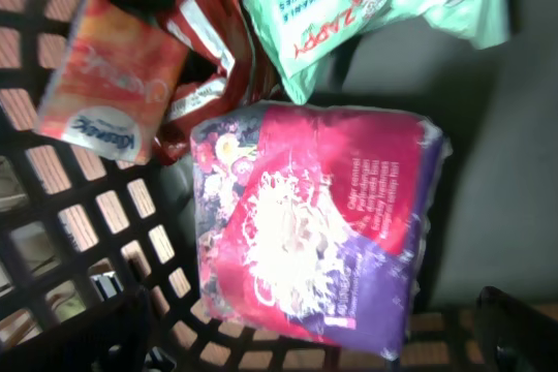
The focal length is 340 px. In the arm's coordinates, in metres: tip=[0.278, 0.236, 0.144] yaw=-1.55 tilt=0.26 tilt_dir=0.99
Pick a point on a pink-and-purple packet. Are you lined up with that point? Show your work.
Pink-and-purple packet: at (316, 176)
Where the gripper would land: (338, 217)
Gap right in the picture ~ -0.012 m
Gap up in the picture ~ 0.018 m
Picture right, in the arm's axes = (cos(yaw), sin(yaw)) = (cos(-1.55), sin(-1.55)) = (0.021, -1.000)
Picture up, in the arm's axes = (-sin(yaw), cos(yaw)) = (1.000, 0.021)
Move = gap right * picture right + gap up * picture up = -0.012 * (0.021, -1.000) + 0.018 * (1.000, 0.021) = (0.018, 0.012) m
Goal = tip + move = (0.278, 0.236) + (0.018, 0.012) = (0.296, 0.248) m
Distance to move = sqrt(0.018**2 + 0.012**2) = 0.022 m
Lined up (within 0.02 m)? 0.022 >= 0.02, so no
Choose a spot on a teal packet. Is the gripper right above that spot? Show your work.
Teal packet: at (303, 27)
Where the gripper would land: (338, 217)
Gap right in the picture ~ -0.022 m
Gap up in the picture ~ 0.083 m
Picture right, in the arm's axes = (cos(yaw), sin(yaw)) = (cos(-1.55), sin(-1.55)) = (0.021, -1.000)
Picture up, in the arm's axes = (-sin(yaw), cos(yaw)) = (1.000, 0.021)
Move = gap right * picture right + gap up * picture up = -0.022 * (0.021, -1.000) + 0.083 * (1.000, 0.021) = (0.083, 0.024) m
Goal = tip + move = (0.278, 0.236) + (0.083, 0.024) = (0.361, 0.260) m
Distance to move = sqrt(0.083**2 + 0.024**2) = 0.086 m
Lined up (within 0.02 m)? 0.086 >= 0.02, so no
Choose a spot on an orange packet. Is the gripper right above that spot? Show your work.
Orange packet: at (113, 84)
Where the gripper would land: (338, 217)
Gap right in the picture ~ -0.119 m
Gap up in the picture ~ 0.057 m
Picture right, in the arm's axes = (cos(yaw), sin(yaw)) = (cos(-1.55), sin(-1.55)) = (0.021, -1.000)
Picture up, in the arm's axes = (-sin(yaw), cos(yaw)) = (1.000, 0.021)
Move = gap right * picture right + gap up * picture up = -0.119 * (0.021, -1.000) + 0.057 * (1.000, 0.021) = (0.055, 0.120) m
Goal = tip + move = (0.278, 0.236) + (0.055, 0.120) = (0.333, 0.356) m
Distance to move = sqrt(0.055**2 + 0.120**2) = 0.132 m
Lined up (within 0.02 m)? 0.132 >= 0.02, so no
